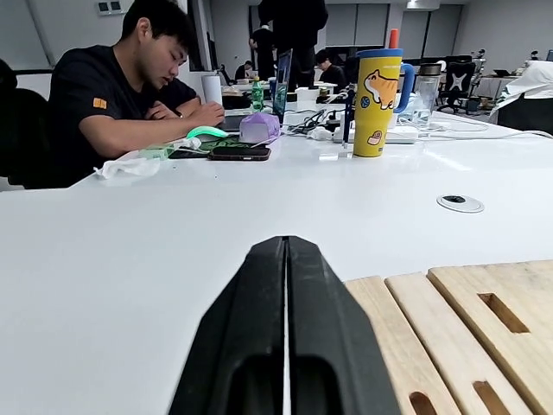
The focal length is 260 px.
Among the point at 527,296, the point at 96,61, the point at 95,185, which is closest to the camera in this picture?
the point at 527,296

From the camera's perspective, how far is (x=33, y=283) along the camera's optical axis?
0.814ft

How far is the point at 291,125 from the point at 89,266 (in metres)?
0.786

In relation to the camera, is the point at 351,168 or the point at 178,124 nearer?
the point at 351,168

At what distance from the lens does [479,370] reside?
0.144 meters

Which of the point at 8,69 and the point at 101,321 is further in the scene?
the point at 8,69

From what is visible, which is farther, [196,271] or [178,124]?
[178,124]

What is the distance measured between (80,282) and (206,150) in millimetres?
488

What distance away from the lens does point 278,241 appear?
9.1 centimetres

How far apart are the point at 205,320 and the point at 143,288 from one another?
0.688 feet

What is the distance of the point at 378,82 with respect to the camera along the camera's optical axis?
1.712ft

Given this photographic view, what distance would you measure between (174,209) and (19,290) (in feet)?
0.610

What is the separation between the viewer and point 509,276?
20.3 centimetres

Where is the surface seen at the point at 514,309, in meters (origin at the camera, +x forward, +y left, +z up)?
(0.175, -0.156, -0.056)

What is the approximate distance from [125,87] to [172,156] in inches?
16.47

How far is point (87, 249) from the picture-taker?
0.297 meters

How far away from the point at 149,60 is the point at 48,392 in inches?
38.20

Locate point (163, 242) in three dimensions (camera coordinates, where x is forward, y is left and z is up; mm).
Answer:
(305, 138, -19)

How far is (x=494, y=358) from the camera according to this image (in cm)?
15.1

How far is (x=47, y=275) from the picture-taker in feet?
0.847

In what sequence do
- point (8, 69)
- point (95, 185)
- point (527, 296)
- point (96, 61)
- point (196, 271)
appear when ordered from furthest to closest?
1. point (8, 69)
2. point (96, 61)
3. point (95, 185)
4. point (196, 271)
5. point (527, 296)

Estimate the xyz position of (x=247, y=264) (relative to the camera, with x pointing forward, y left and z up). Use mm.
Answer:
(78, 10, -12)

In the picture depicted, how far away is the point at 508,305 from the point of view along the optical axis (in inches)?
7.02
